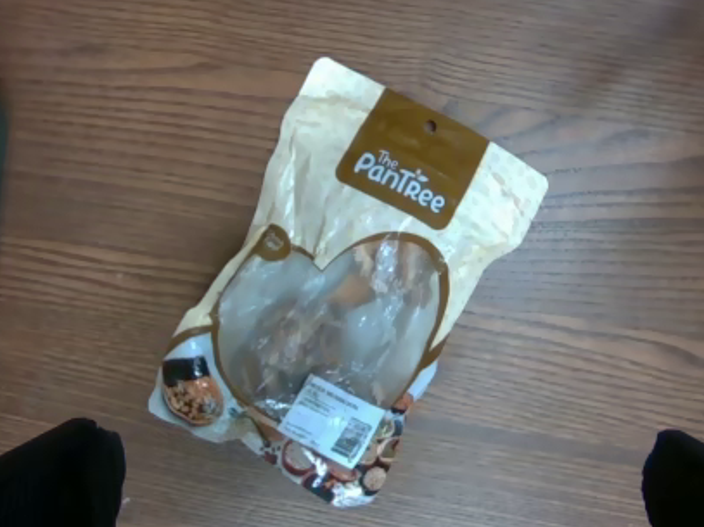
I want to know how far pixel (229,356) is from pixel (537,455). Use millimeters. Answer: about 193 millimeters
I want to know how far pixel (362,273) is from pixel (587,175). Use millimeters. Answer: about 148 millimeters
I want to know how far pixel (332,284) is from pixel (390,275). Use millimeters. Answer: about 32 millimeters
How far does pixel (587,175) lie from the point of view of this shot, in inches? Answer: about 12.9 inches
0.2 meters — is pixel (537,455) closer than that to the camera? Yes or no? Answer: no
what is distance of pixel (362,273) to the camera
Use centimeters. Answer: about 31.1 centimeters
